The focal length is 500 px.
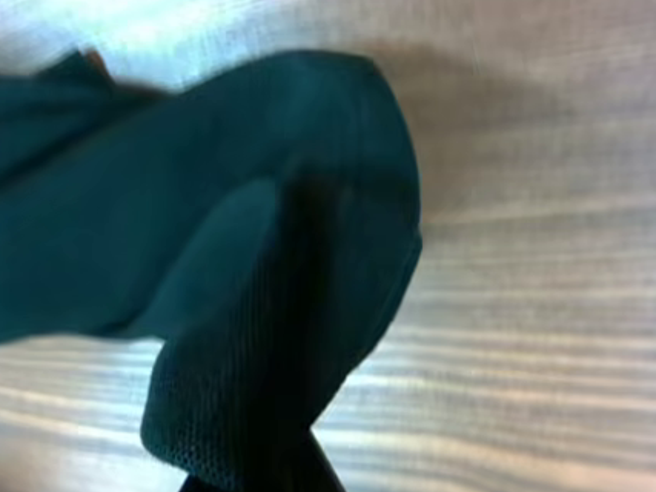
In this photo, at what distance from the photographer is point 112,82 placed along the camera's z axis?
0.220 meters

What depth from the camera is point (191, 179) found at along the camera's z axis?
206 mm

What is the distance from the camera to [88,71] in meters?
0.221

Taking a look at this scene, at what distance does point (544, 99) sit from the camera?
0.541 feet

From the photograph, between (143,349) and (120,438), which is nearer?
(143,349)

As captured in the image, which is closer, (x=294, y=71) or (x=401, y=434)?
(x=294, y=71)

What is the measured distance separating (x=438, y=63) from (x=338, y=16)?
39mm

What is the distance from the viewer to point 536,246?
0.181m

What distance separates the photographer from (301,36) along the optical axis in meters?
0.184

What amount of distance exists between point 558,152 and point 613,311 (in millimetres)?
58

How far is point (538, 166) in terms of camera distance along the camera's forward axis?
172 mm

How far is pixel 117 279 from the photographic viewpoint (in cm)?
23.2

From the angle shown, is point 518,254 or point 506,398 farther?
point 506,398

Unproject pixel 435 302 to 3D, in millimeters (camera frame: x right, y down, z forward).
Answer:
(41, 22, 202)

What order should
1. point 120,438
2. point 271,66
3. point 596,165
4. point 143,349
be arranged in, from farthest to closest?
point 120,438
point 143,349
point 271,66
point 596,165

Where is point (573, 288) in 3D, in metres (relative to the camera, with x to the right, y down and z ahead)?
(0.084, 0.015, 0.182)

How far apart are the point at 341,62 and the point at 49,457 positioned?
364 millimetres

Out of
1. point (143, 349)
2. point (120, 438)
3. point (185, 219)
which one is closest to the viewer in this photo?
point (185, 219)

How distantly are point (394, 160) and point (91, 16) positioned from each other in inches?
5.97

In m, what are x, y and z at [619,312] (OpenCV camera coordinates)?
(0.098, 0.023, 0.179)

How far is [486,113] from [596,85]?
0.103 feet

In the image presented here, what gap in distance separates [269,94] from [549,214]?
0.351ft

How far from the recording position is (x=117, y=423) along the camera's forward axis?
1.014ft
